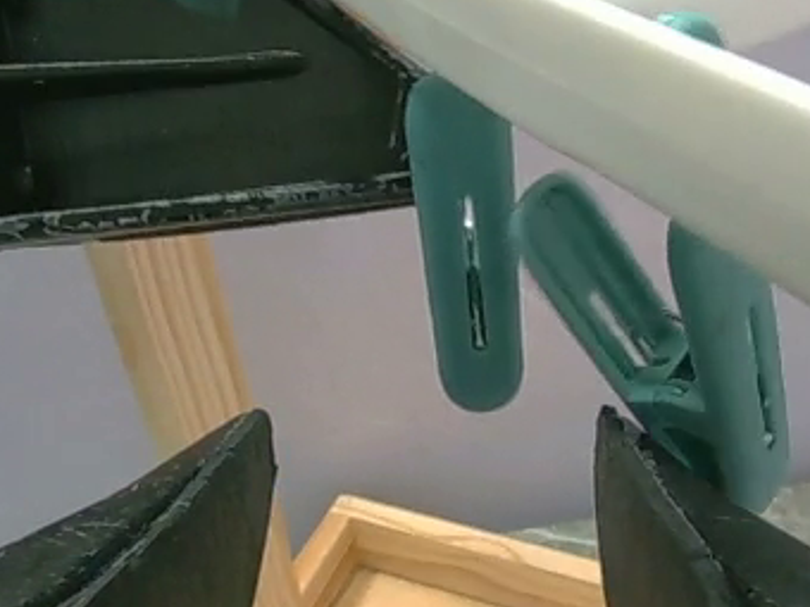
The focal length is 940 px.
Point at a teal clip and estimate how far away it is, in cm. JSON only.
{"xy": [694, 372], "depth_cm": 12.4}
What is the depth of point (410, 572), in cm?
58.0
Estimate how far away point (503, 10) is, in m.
0.106
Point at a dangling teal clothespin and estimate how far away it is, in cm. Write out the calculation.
Pixel: (456, 136)
Endpoints: (423, 246), (508, 239)
Span in pixels = √((508 − 423)² + (246 − 239)²) = 85 px
Actual span ≈ 1.3 cm
Depth = focal length × actual span ÷ span in pixels = 940 × 1.3 ÷ 85 = 14.4 cm
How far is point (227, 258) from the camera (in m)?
0.506
